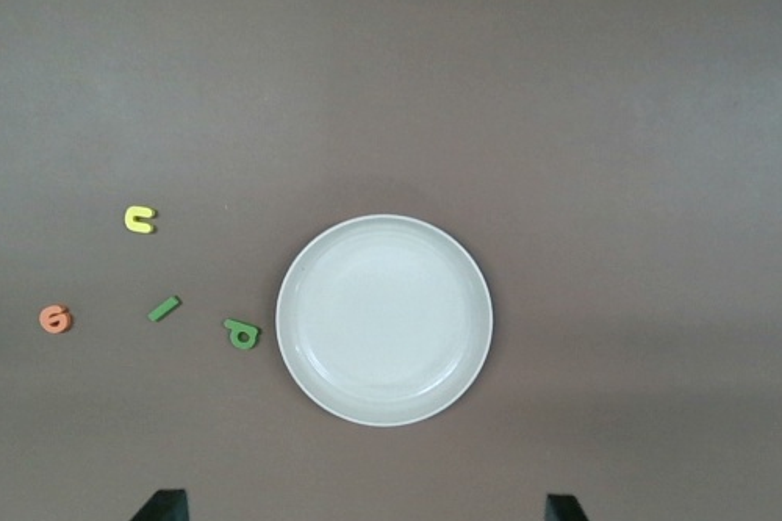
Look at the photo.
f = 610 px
- What is the depth gap between the gripper fingertips and the beige plate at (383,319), along the approach direction only? Answer in a sentence.
- The beige plate is 41.4 cm ahead.
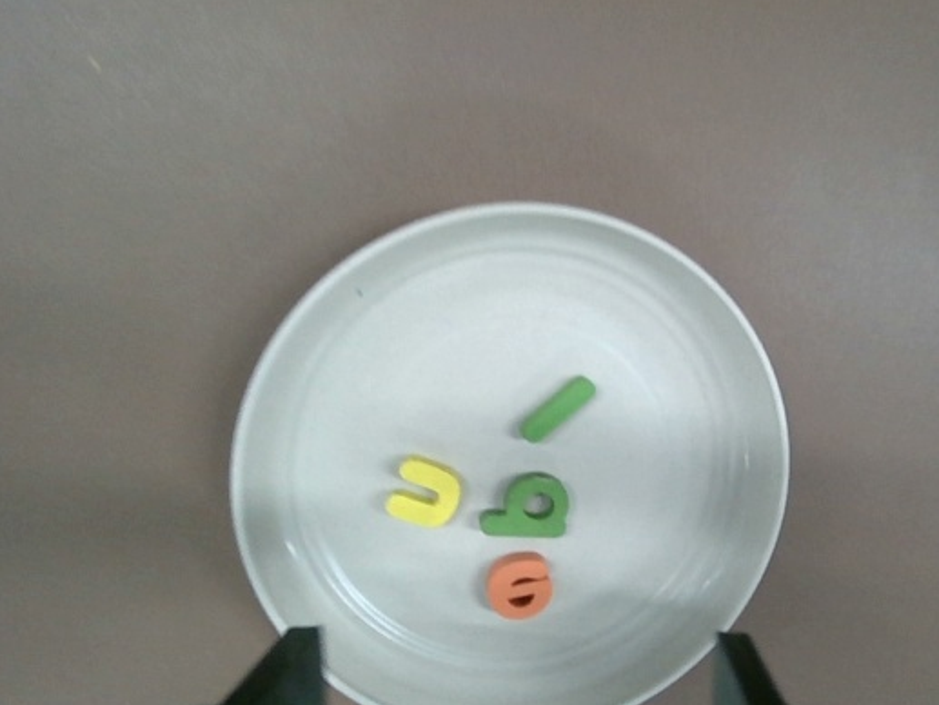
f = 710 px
- What is the depth gap between the gripper fingertips and the beige plate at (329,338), along the approach direction only? Answer in a sentence.
- The beige plate is 8.7 cm ahead.
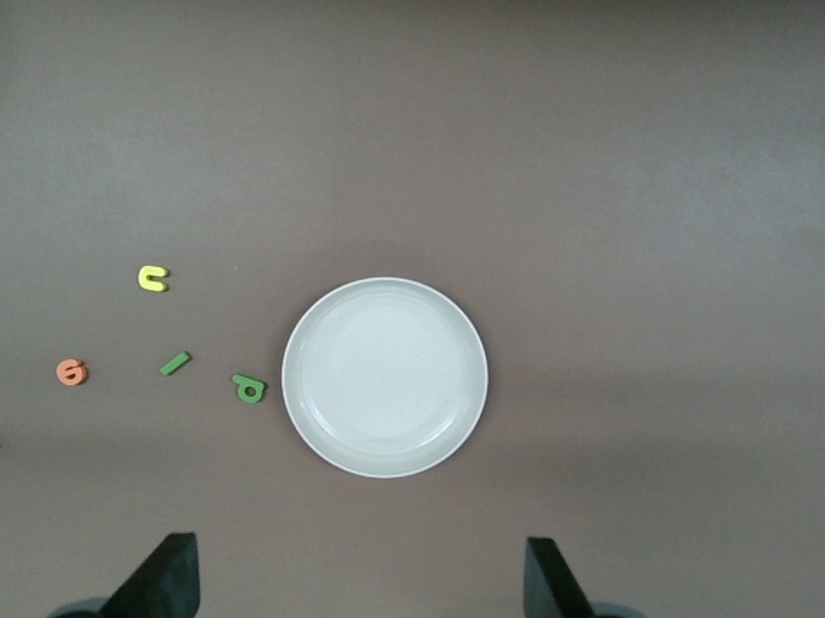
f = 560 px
- What is the depth gap between the gripper fingertips and the beige plate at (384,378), along the approach direction only? Answer in a sentence.
- The beige plate is 39.5 cm ahead.
